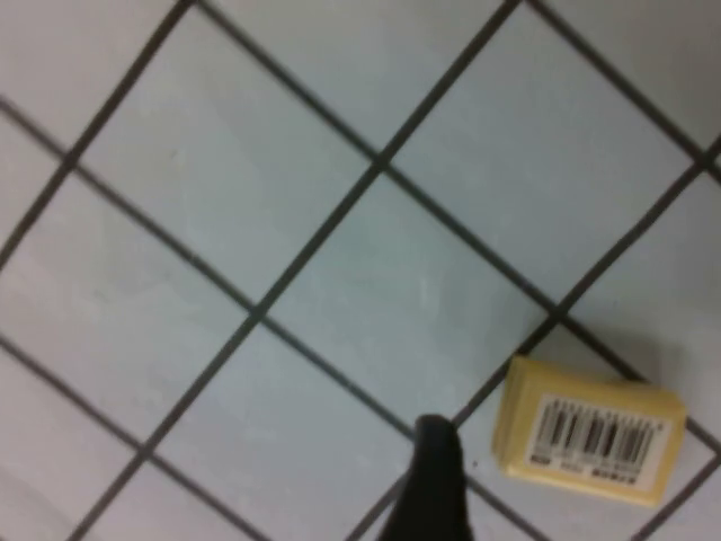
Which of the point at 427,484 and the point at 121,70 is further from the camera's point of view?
the point at 121,70

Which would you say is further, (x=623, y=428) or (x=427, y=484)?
(x=623, y=428)

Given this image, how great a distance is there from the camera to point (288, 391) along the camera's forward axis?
35.3cm

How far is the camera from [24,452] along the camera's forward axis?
0.363 metres

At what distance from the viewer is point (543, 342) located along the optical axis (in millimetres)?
335

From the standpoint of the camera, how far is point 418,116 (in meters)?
0.314

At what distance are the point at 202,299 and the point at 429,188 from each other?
0.126 metres

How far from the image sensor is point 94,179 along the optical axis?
1.081ft

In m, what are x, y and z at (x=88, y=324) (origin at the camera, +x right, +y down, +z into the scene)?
(-0.133, 0.023, 0.346)

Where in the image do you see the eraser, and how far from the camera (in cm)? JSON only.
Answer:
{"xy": [592, 441], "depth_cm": 31.2}

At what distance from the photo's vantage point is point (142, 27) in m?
0.310

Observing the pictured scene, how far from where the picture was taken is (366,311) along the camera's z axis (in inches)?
13.39

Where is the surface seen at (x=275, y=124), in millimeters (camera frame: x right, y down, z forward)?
(-36, -72, 320)

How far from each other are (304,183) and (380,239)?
46 millimetres

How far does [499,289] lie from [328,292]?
0.085 m

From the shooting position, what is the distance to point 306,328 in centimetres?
34.3

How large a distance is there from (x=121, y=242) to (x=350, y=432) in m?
0.152
